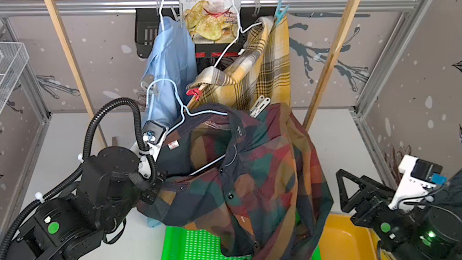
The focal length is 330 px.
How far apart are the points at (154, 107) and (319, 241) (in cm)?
52.4
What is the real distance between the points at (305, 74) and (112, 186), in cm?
96.7
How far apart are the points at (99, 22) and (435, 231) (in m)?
0.962
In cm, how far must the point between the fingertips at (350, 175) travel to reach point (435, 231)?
20.9
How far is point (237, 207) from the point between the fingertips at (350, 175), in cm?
24.1
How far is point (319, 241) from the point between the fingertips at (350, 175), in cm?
25.3
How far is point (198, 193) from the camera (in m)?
0.686
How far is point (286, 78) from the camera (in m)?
0.948
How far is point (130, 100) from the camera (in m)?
0.443
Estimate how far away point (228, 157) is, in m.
0.644
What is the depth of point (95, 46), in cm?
109.2
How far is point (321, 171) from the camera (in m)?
0.772
